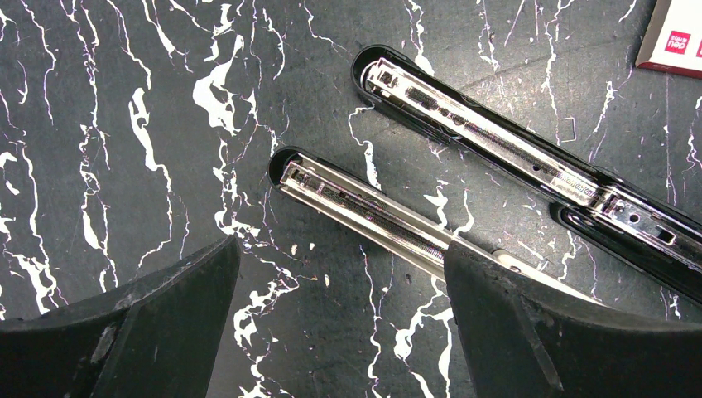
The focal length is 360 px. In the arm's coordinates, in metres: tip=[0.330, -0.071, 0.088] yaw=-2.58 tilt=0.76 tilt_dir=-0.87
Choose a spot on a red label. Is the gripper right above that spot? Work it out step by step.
Red label: at (679, 41)
Where the gripper would land: (351, 222)
Offset right in the picture ≈ 0.161 m
Offset up in the picture ≈ 0.094 m
Picture right, in the arm's axes = (cos(yaw), sin(yaw)) = (cos(-2.58), sin(-2.58)) = (-0.846, -0.533)
Picture up, in the arm's axes = (-sin(yaw), cos(yaw)) = (0.533, -0.846)
Move = offset right * picture right + offset up * picture up = 0.161 * (-0.846, -0.533) + 0.094 * (0.533, -0.846) = (-0.086, -0.165) m
Goal = tip + move = (0.330, -0.071) + (-0.086, -0.165) = (0.244, -0.236) m
Length of the move = sqrt((-0.086)^2 + (-0.165)^2) = 0.186 m
Lined up (within 0.02 m)? 0.186 >= 0.02, so no
